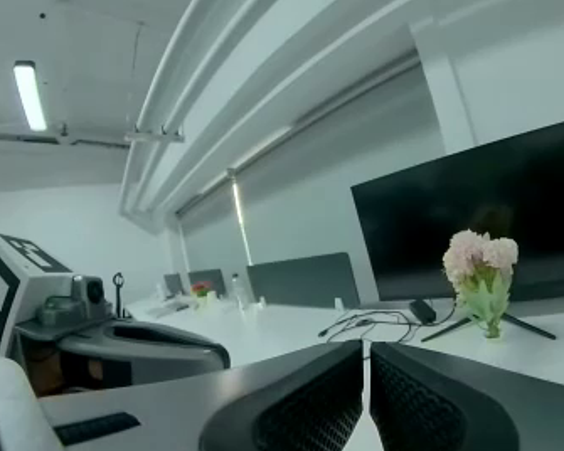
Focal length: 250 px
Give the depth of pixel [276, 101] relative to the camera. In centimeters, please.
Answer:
131.7 centimeters, roughly.
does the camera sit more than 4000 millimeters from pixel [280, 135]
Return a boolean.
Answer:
False
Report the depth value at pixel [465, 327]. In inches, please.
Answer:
I'd estimate 20.6 inches.
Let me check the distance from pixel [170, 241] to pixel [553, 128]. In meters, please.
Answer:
Best guess: 3.448 meters.
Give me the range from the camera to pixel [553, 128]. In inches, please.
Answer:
11.6 inches or so.
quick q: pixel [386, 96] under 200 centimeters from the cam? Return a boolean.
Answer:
True
